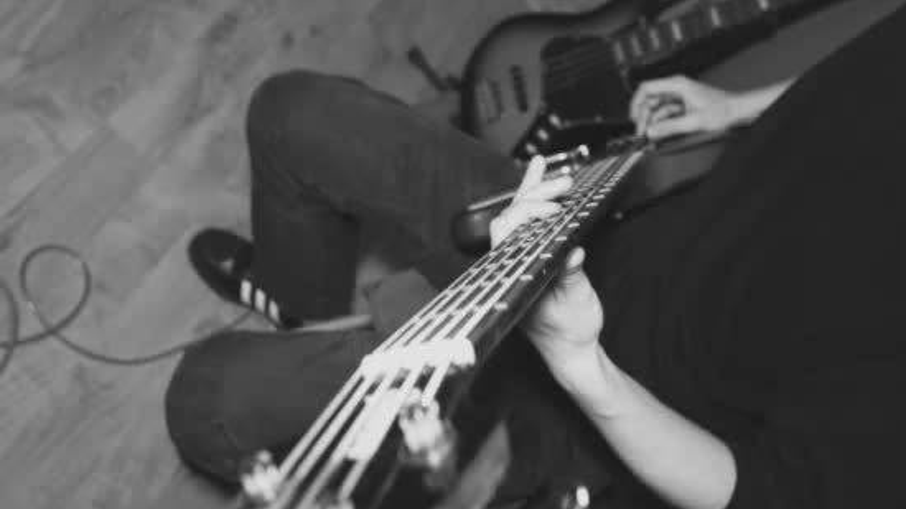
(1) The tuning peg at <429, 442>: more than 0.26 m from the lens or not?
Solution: Yep
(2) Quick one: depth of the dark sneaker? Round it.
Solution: Approximately 1.5 m.
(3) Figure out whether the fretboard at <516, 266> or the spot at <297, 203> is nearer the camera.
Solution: That's the fretboard at <516, 266>.
